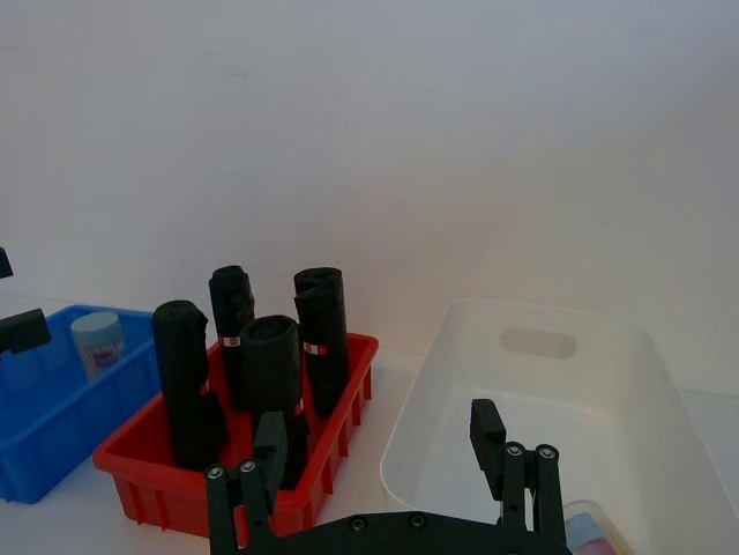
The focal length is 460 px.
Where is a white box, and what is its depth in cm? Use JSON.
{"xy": [579, 382], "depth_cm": 48.4}
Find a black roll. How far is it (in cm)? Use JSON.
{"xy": [199, 433], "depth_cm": 39.9}
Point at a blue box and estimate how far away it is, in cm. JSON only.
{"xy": [58, 413], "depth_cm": 39.9}
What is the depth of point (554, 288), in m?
0.53
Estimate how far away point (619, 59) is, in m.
0.43
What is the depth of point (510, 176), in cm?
50.0
